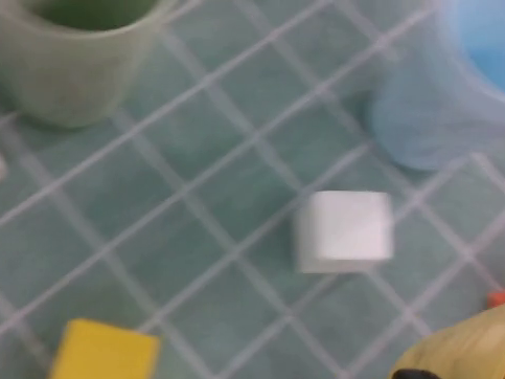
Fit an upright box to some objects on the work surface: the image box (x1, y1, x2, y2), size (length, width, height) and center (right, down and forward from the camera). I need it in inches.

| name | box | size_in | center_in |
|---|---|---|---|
| white cube | [295, 191, 394, 273] | [1.7, 1.4, 1.1] | [1.6, 0.9, 12.3] |

